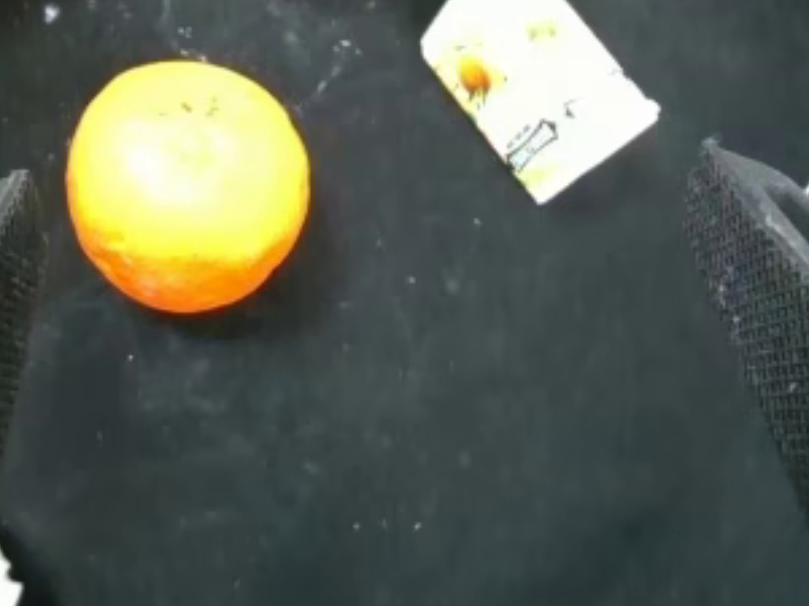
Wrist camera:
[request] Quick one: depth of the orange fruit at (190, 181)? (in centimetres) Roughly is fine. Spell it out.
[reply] twenty-three centimetres
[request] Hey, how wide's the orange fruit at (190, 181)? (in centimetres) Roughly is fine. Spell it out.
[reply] seven centimetres
